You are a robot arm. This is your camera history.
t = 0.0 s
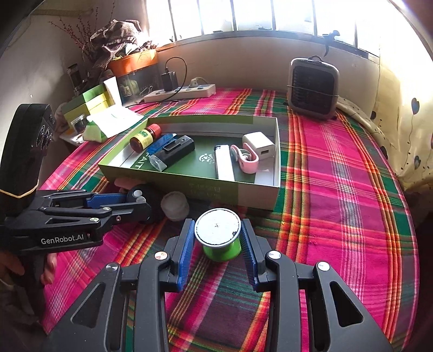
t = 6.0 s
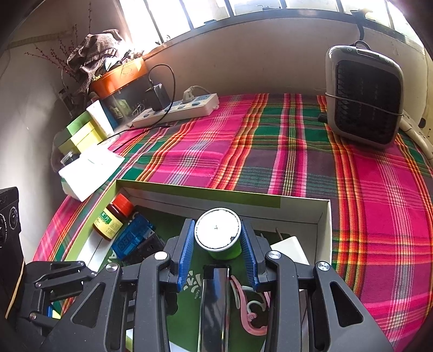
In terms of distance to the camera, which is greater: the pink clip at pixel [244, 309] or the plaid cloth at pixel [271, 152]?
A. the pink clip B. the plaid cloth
B.
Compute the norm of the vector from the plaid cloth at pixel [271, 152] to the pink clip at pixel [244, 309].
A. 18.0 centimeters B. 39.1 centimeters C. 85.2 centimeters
A.
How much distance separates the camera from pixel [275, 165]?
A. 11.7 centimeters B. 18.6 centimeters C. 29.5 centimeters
B.
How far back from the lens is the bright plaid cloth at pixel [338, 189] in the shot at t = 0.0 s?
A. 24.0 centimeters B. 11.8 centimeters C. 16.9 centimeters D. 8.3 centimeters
C.
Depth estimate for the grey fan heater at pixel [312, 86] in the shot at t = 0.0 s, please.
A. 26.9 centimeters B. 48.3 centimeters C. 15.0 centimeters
A.
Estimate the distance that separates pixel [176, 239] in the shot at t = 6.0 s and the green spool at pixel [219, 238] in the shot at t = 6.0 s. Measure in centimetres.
3.1 centimeters
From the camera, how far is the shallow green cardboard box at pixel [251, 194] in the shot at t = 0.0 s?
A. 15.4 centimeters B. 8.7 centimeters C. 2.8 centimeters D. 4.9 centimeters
A.
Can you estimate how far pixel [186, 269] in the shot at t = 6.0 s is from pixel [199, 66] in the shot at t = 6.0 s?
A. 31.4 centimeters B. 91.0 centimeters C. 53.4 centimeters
C.
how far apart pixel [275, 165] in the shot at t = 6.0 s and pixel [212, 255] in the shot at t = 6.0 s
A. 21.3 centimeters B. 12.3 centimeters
B.
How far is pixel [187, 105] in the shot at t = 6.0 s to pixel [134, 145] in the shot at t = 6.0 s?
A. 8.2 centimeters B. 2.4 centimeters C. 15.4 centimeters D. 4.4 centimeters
C.
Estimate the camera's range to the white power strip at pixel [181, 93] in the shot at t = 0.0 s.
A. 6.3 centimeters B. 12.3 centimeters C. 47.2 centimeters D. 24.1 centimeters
C.
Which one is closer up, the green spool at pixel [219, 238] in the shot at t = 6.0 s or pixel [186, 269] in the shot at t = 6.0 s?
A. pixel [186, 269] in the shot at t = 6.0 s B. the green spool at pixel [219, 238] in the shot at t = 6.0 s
A.
